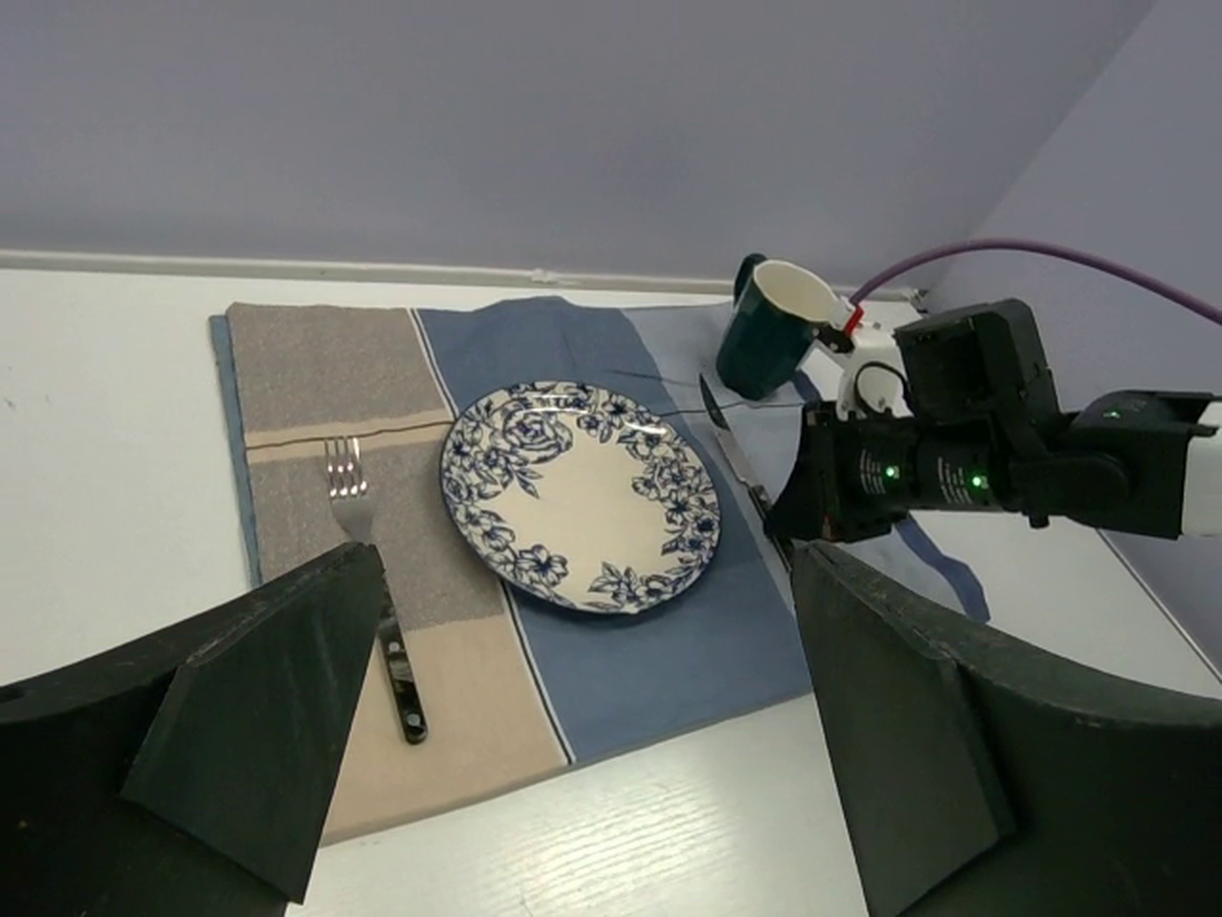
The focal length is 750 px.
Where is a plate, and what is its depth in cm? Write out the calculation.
Location: (579, 495)
Endpoints: (452, 432), (710, 561)
Size in pixels = √((710 − 452)² + (561 − 432)²) = 288 px
Physical size ≈ 21.3 cm
Distance from the camera = focal length × physical size ÷ size in pixels = 750 × 21.3 ÷ 288 = 55.5 cm
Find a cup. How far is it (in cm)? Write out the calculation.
Location: (783, 304)
Endpoints: (725, 382), (802, 268)
Size in pixels = √((802 − 725)² + (382 − 268)²) = 138 px
Physical size ≈ 12.4 cm
Distance from the camera = focal length × physical size ÷ size in pixels = 750 × 12.4 ÷ 138 = 67.4 cm
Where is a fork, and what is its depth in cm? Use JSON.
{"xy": [350, 495], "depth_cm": 50.3}
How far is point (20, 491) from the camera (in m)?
0.438
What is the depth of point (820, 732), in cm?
50.9
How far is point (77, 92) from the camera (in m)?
0.502
